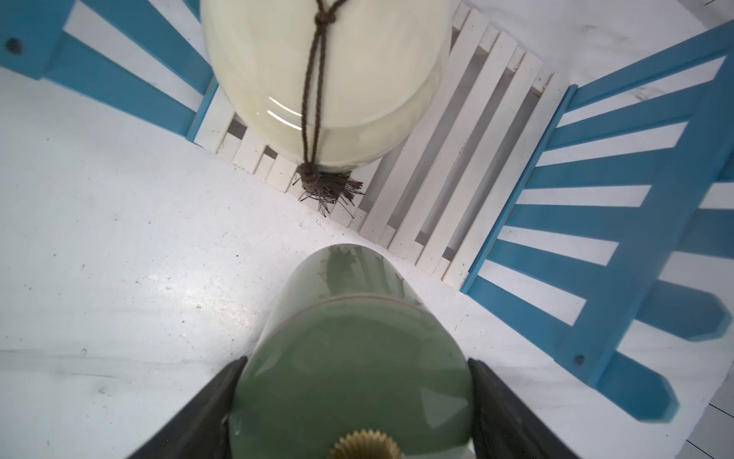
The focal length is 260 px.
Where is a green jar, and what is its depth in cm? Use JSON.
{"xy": [403, 367], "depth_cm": 6.8}
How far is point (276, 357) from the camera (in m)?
0.068
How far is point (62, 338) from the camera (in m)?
0.235
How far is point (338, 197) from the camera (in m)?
0.240
